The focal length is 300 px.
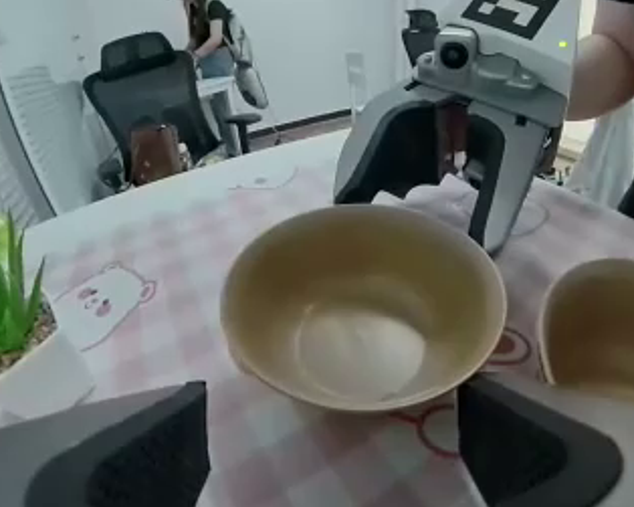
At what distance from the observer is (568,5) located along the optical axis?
10.8 cm

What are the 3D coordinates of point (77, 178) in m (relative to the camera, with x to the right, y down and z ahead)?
(-0.760, -0.222, 0.809)

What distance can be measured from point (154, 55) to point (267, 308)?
64.04 inches

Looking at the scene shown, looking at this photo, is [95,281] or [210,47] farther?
[210,47]

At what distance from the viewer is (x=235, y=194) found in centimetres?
31.7

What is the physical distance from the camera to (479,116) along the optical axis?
6.17 inches

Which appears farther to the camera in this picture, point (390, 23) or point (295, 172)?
point (390, 23)

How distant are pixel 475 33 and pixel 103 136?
167.5cm

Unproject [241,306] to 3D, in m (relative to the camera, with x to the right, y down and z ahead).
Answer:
(-0.033, 0.023, 0.131)

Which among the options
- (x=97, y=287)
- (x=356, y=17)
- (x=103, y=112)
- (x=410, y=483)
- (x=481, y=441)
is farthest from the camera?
(x=356, y=17)

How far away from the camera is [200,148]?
56.81 inches

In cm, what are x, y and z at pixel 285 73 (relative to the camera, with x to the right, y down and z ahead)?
(-34.1, -187.4, 285.5)

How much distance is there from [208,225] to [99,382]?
6.34 inches

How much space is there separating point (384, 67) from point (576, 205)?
395.1 cm

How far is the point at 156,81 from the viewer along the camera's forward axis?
1249 millimetres

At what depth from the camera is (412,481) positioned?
0.344ft

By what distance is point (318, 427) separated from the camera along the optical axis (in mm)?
128

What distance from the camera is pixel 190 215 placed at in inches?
11.45

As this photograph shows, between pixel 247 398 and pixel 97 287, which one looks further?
pixel 97 287

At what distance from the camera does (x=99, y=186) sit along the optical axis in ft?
3.520

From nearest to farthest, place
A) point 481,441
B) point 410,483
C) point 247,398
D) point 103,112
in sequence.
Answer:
point 481,441 < point 410,483 < point 247,398 < point 103,112

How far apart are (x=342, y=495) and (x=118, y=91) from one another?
1.656 meters

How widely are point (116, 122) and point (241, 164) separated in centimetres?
127.1
